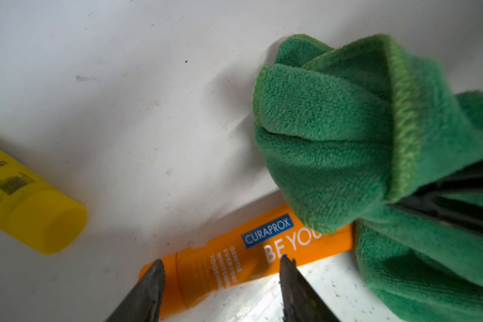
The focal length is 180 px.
Which is it in the photo: is the orange toothpaste tube to the left or to the right of the green cloth at (328, 137)?
Left
Ignoring left and right, is the orange toothpaste tube up or down from the green cloth at (328, 137) in the picture?
Down
gripper goes 0.9 inches forward, fingertips past the green cloth at (328, 137)?
Yep
